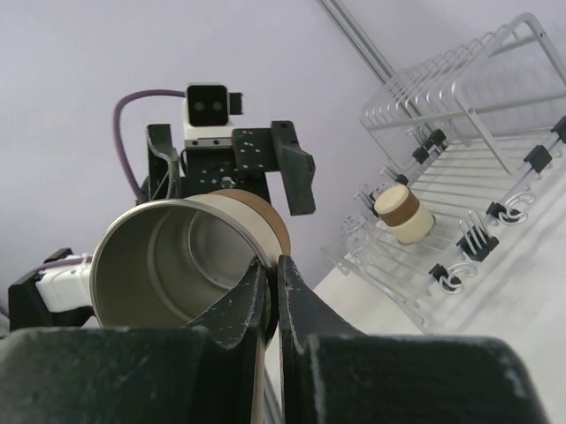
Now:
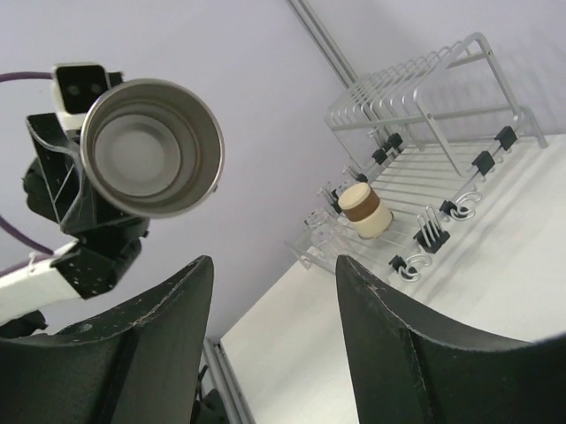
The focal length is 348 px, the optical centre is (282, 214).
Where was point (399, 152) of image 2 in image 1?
[442, 149]
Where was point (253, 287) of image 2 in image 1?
hidden
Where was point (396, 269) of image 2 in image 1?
[437, 279]
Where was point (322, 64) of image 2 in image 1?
[356, 61]
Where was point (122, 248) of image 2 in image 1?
moved
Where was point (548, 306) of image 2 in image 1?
out of view
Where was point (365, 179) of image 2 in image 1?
[405, 180]
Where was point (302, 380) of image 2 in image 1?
hidden
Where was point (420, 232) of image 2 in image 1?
[463, 239]
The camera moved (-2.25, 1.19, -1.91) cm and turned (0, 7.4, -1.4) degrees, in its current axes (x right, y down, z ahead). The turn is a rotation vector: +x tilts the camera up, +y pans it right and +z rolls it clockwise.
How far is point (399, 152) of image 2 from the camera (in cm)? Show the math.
In image 1: (442, 149)
Lens distortion: small
Without the rotation = (442, 149) rotated by (0, -7.4, 1.4) degrees = (392, 155)
Disparity in x = 392 - 399 = -7 px, too small to triangulate
Depth ~ 86.1 cm
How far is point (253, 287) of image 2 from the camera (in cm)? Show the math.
In image 1: hidden, so can't triangulate
Depth ~ 89.3 cm
